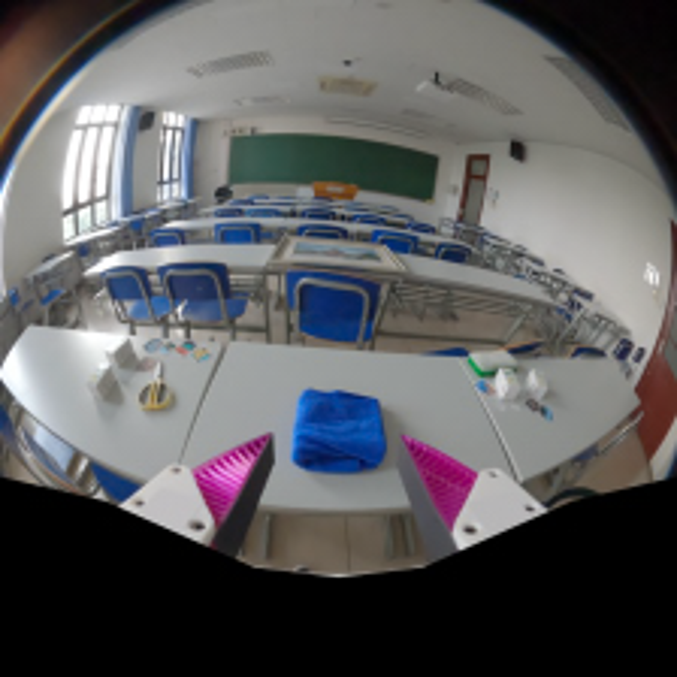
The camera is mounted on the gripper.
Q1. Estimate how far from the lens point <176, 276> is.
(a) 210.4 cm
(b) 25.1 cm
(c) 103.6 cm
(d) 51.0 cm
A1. (c)

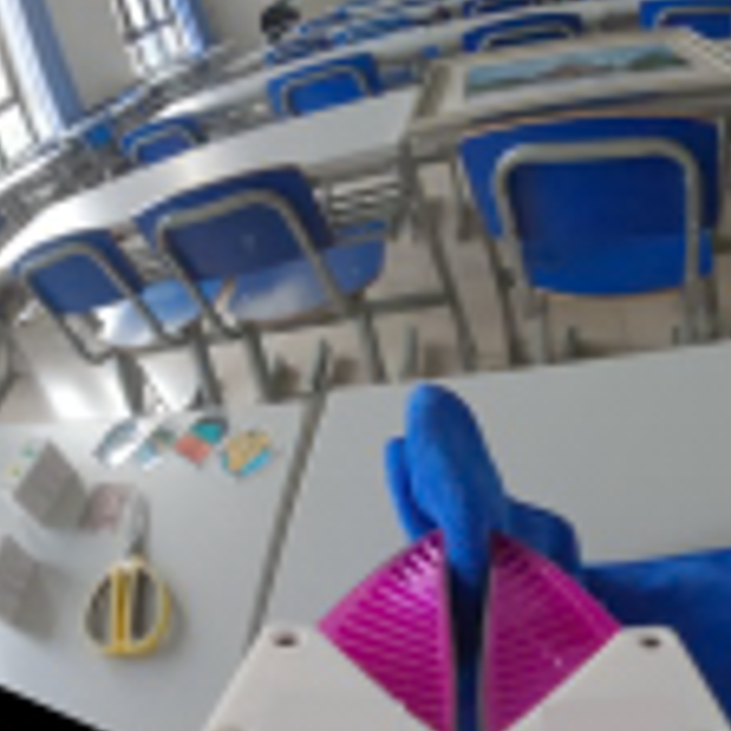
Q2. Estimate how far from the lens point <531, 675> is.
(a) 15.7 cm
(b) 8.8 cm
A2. (b)

